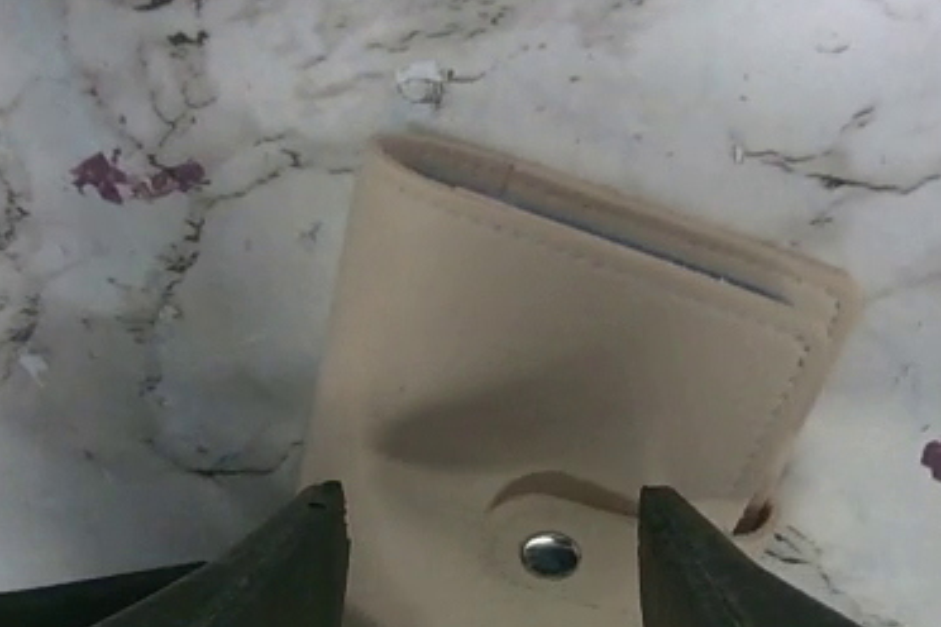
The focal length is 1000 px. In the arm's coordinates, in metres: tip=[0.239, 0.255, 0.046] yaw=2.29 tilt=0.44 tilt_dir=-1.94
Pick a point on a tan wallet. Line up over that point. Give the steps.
Tan wallet: pixel (552, 350)
Spot straight below the gripper: (513, 460)
Error right in the image ≈ 0.006 m
Error up in the image ≈ 0.020 m
Image right, in the arm's axes = (cos(yaw), sin(yaw)) = (cos(2.29), sin(2.29)) = (-0.659, 0.752)
Image up, in the arm's axes = (-sin(yaw), cos(yaw)) = (-0.752, -0.659)
Move = error right × image right + error up × image up = 0.006 × (-0.659, 0.752) + 0.020 × (-0.752, -0.659) = (-0.019, -0.009) m
Goal = tip + move = (0.239, 0.255) + (-0.019, -0.009) = (0.220, 0.246) m
Length of the move = √((-0.019)² + (-0.009)²) = 0.021 m
Lined up already (within 0.02 m)? 0.021 ≥ 0.02, so no
